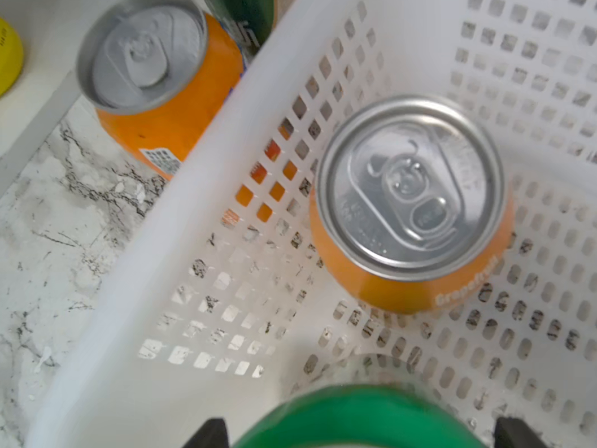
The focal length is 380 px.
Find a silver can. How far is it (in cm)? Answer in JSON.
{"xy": [409, 211], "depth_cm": 10.5}
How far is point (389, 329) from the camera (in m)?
0.210
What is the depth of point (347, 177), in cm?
11.2
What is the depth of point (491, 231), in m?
0.101
